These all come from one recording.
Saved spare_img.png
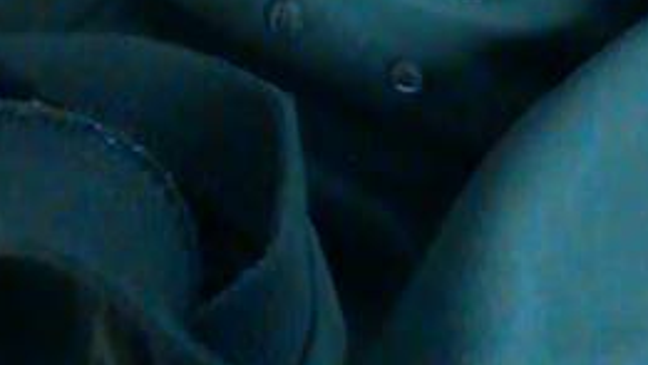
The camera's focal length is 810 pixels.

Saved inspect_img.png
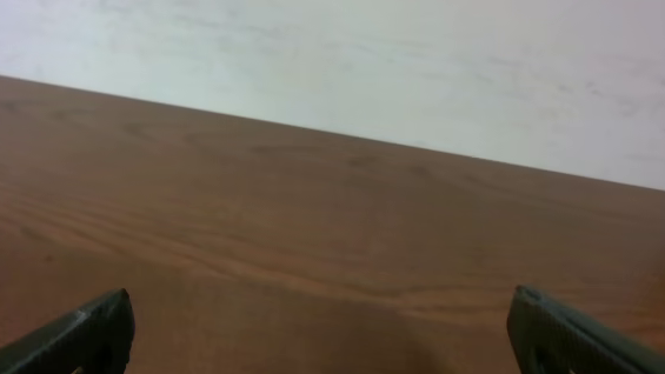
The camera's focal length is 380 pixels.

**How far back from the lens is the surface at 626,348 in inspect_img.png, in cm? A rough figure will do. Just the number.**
7

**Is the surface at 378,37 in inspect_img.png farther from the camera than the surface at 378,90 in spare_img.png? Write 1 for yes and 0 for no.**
1

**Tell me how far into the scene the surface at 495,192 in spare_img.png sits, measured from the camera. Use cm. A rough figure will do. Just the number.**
26

